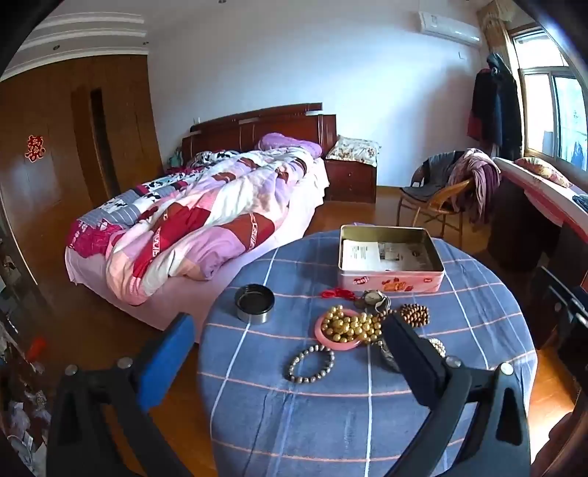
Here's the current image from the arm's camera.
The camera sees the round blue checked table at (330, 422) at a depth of 8 inches.
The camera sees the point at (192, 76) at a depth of 87 inches.
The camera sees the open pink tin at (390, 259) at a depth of 17 inches.
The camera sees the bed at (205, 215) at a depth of 36 inches.
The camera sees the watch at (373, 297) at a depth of 13 inches.
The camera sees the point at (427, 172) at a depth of 53 inches.
